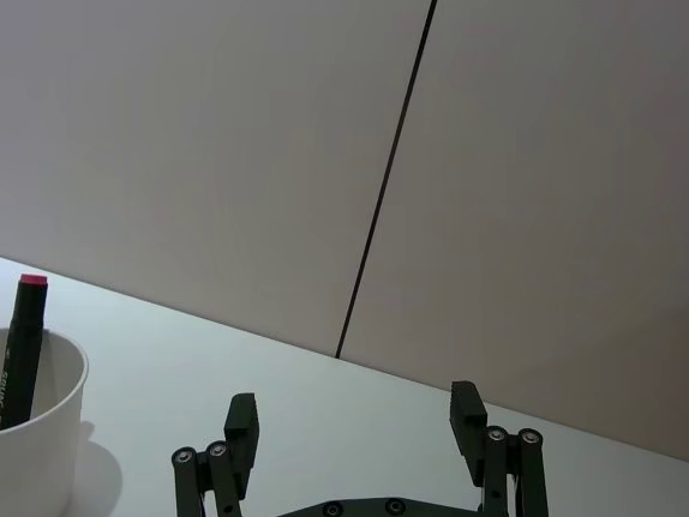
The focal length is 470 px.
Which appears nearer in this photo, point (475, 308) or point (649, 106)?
point (649, 106)

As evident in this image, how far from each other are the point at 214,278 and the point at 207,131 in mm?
177

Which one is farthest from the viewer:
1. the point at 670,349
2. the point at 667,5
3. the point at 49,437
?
the point at 670,349

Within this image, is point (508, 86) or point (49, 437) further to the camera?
point (508, 86)

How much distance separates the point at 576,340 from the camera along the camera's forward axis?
52.4 centimetres

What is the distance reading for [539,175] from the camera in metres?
0.463

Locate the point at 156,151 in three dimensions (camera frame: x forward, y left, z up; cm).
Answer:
(52.4, 20.8, 11.8)

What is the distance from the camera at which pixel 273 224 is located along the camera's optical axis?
53.5cm

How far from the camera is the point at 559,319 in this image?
1.703ft

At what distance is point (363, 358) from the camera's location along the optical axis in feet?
1.920

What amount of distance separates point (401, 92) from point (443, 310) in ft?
0.796

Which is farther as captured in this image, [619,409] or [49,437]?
[619,409]

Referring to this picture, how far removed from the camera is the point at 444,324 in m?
0.548

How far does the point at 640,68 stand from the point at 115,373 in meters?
0.577

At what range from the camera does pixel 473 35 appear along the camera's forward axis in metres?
0.425

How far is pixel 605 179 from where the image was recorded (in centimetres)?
45.3

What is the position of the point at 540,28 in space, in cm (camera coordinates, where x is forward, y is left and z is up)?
(41.3, -17.3, 20.3)

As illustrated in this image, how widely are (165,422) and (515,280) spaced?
38.2cm

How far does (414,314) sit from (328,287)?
0.106 meters

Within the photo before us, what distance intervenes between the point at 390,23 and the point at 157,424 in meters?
0.426

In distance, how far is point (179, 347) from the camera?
54.1 cm

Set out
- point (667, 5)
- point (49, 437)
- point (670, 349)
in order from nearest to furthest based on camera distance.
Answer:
1. point (49, 437)
2. point (667, 5)
3. point (670, 349)

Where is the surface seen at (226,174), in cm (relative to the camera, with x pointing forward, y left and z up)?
(52.1, 13.0, 9.2)
